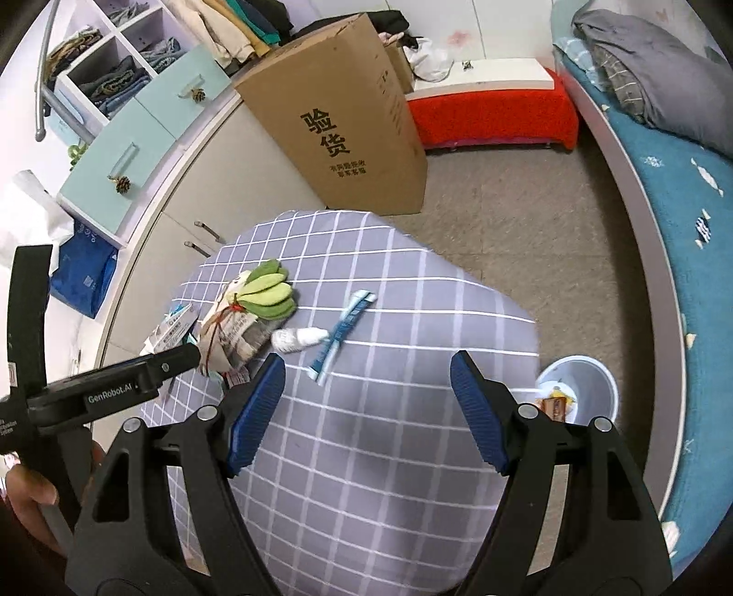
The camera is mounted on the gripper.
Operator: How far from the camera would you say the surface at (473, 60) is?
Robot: approx. 101.7 centimeters
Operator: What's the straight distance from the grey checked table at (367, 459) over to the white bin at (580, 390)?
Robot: approx. 74.0 centimeters
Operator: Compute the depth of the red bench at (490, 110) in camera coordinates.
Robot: approx. 96.9 centimeters
